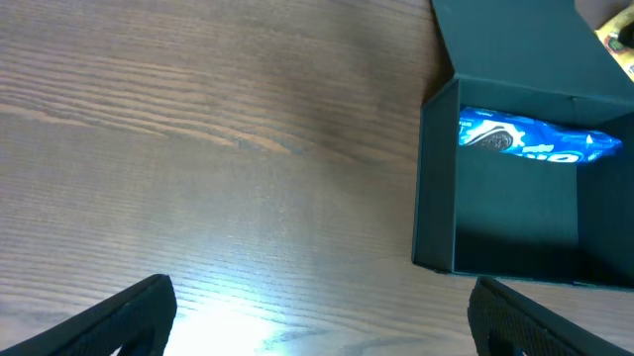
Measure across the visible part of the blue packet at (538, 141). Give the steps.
Real span ≈ 4.0 cm
Opposite edges: (535, 158), (542, 122)
Apparent span = √((542 - 535)² + (158 - 122)²) = 37 px
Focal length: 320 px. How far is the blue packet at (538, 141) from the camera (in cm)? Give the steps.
Depth = focal length · real span / apparent span = 320 · 4.0 / 37 = 34.6 cm
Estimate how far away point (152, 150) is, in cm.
34.2
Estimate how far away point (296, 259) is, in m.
0.341
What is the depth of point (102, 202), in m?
0.330
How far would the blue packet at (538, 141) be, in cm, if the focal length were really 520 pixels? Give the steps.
Depth = focal length · real span / apparent span = 520 · 4.0 / 37 = 56.2 cm
